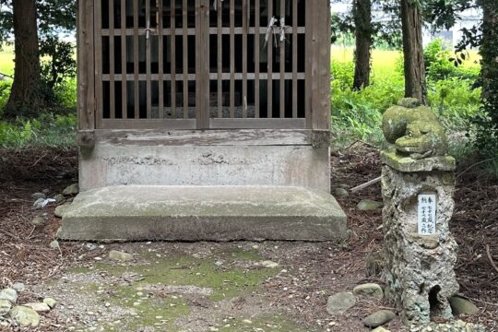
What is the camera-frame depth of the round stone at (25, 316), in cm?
435.9
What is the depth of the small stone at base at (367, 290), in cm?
472.7
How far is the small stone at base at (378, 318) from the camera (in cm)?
432.0
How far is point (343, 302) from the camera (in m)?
4.621
